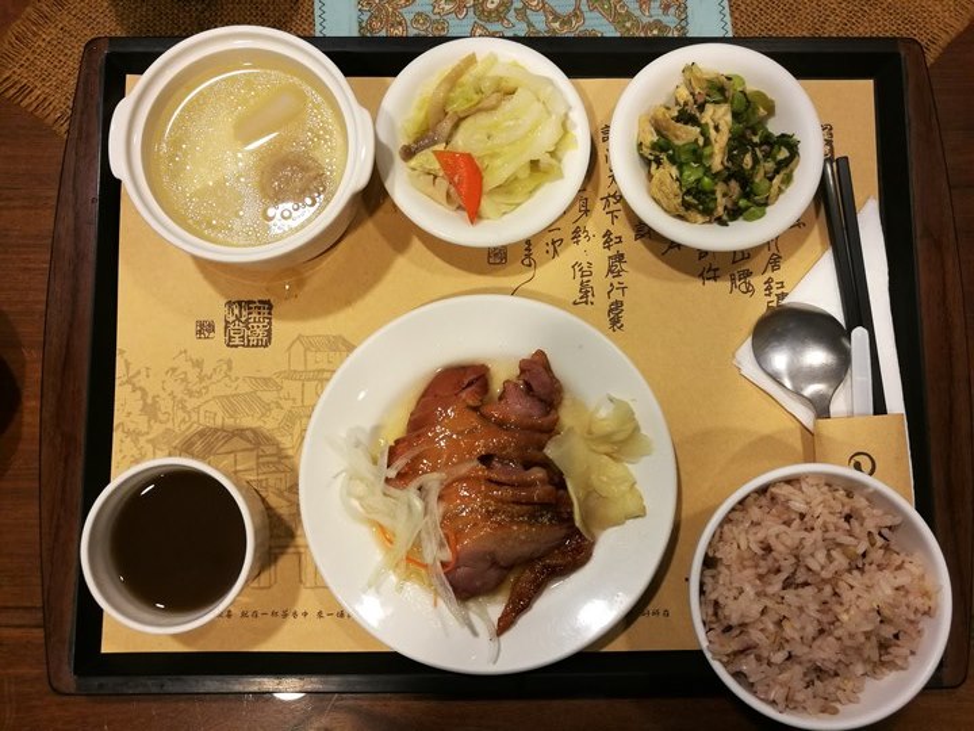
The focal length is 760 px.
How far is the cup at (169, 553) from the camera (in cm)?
36.1
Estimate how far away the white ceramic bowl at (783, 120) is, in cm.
38.8
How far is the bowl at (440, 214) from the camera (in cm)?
38.7
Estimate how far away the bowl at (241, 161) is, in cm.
37.1
